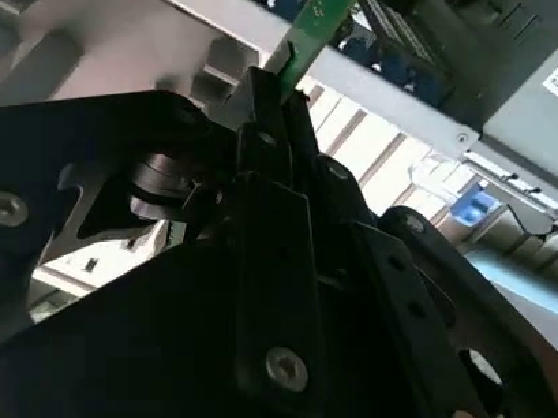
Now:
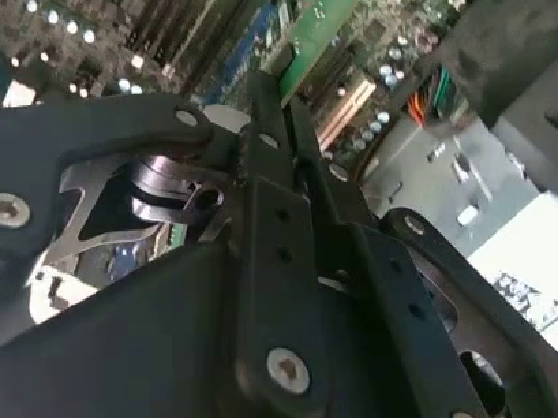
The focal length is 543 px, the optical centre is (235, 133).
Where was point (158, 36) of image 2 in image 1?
out of view
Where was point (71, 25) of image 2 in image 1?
out of view
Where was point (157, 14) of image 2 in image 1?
out of view
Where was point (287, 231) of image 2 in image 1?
on the gripper
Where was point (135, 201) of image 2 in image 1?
moved
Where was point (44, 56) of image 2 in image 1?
out of view
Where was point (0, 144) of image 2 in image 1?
on the gripper
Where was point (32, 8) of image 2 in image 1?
out of view
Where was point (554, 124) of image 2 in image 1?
out of view
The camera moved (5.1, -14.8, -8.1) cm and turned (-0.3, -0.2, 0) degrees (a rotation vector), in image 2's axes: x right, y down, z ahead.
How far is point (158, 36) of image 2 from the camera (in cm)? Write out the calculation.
Same point in image 1: out of view, so can't triangulate
Depth by eye ~ 36.3 cm
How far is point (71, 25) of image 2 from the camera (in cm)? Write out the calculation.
Same point in image 1: out of view, so can't triangulate
Depth by eye ~ 35.6 cm
